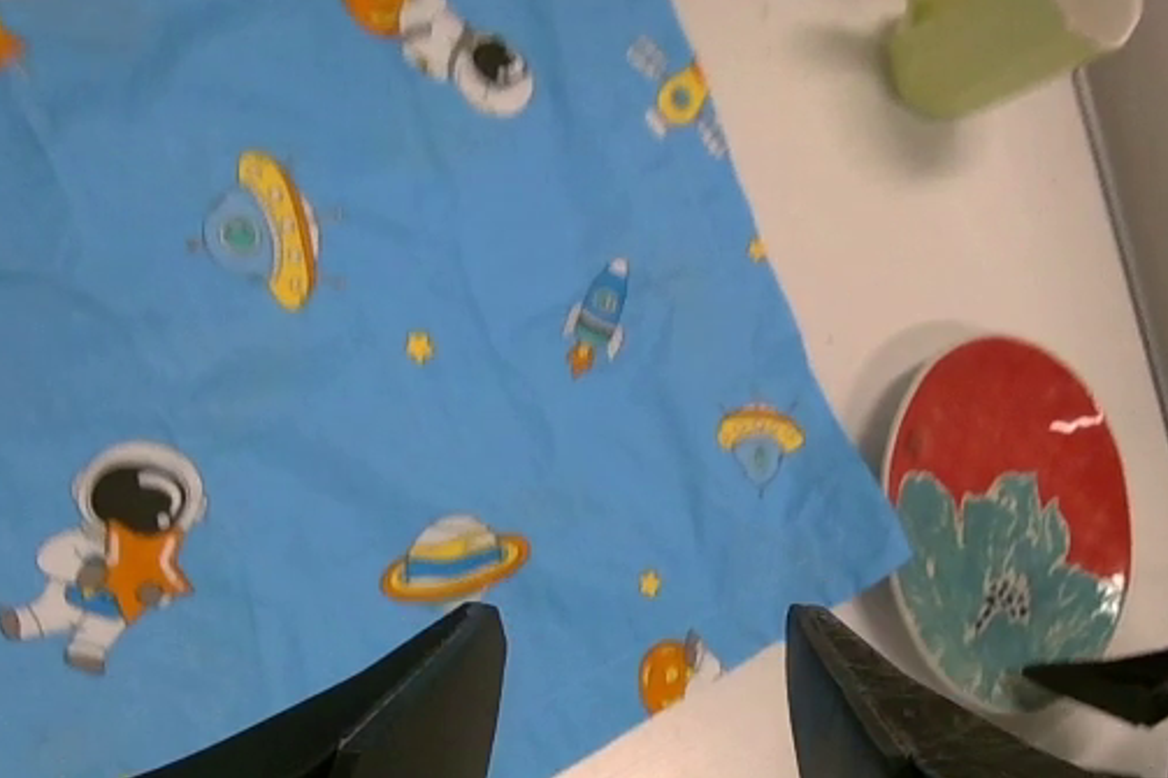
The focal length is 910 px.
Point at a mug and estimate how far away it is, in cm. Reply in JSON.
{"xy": [1004, 22], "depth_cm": 44.5}
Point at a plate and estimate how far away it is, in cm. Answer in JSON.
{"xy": [1004, 474], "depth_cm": 52.9}
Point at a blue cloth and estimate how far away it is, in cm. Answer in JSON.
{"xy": [349, 317], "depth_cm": 35.0}
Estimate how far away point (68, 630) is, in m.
0.29
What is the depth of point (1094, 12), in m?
0.46
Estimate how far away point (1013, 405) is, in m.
0.53
